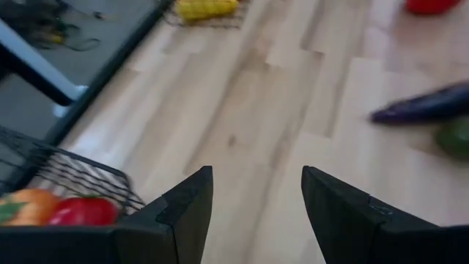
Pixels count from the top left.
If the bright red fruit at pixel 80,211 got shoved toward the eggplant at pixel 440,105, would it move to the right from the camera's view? Yes.
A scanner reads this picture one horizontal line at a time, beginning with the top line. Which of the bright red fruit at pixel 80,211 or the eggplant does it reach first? The eggplant.
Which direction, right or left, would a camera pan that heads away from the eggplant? Left.
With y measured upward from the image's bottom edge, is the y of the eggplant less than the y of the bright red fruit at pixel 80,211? No.
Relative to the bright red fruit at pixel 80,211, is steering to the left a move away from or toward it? Toward.
